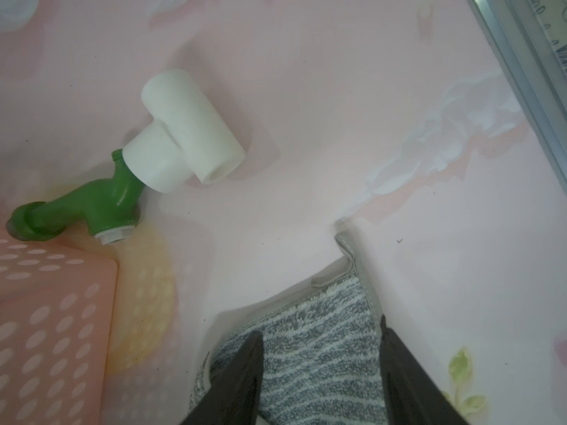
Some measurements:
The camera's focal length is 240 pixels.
Question: Tell me the sideways distance I'd have to cover to line up with the green fitting seen at <101, 202>. Answer in cm. No need to be exact. Answer in JSON. Positive means right.
Answer: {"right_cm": -15}

Question: 10 cm forward along the gripper axis — would that still leave it short of the white fitting seen at <186, 143>? Answer in JSON.
Answer: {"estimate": false}

Question: how much further does the gripper need to advance to be level with the green fitting seen at <101, 202>
Answer in cm. No need to be exact. Answer in JSON.
Answer: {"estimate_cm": 9}

Question: The white fitting seen at <186, 143> is the target. How far do I shift sideways and vertically to align in cm? No need to be exact. Answer in JSON. Count right and up as positive.
Answer: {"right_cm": -8, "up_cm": 6}

